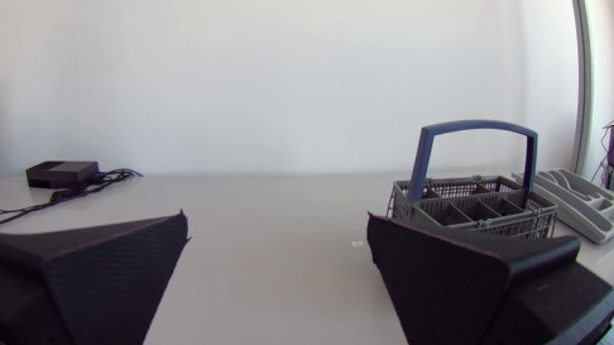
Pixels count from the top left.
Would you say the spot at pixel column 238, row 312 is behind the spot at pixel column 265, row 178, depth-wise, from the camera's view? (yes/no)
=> No.
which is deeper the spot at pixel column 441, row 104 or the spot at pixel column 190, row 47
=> The spot at pixel column 441, row 104.
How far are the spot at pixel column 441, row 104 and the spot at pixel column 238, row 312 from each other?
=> About 82.0 cm.
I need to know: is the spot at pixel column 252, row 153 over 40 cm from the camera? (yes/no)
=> Yes.
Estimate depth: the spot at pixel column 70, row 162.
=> About 65.5 cm.
